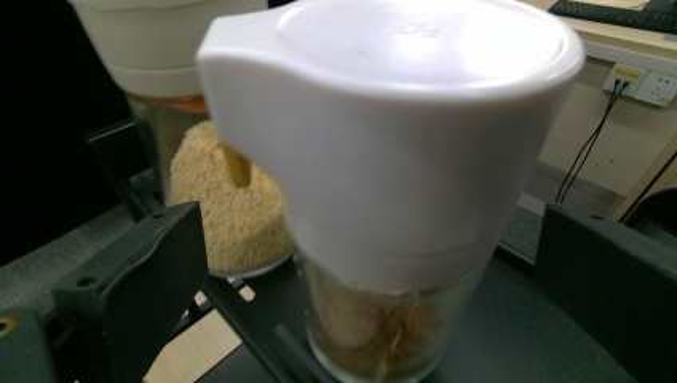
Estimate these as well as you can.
camera-to-point at (668, 136) distance	108 centimeters
the point at (586, 161) distance from lens	132 centimeters
3D distance between the point at (586, 161) and the point at (653, 161)	20 centimeters
the point at (645, 158) observed depth	116 centimeters
the point at (572, 122) depth from viewpoint	129 centimeters
3D dist the point at (629, 86) to the point at (594, 93)	11 centimeters
the point at (572, 122) ↔ the point at (668, 136) distance	28 centimeters
